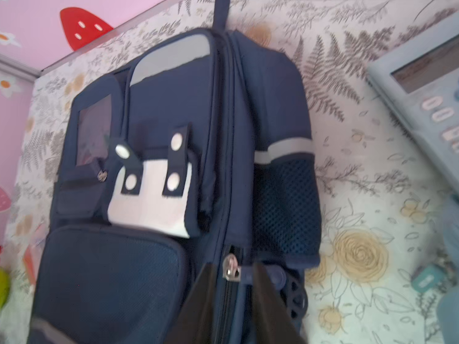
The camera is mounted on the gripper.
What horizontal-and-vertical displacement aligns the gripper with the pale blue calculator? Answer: right by 15.7 centimetres, then up by 6.7 centimetres
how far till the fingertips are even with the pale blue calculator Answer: 8.9 centimetres
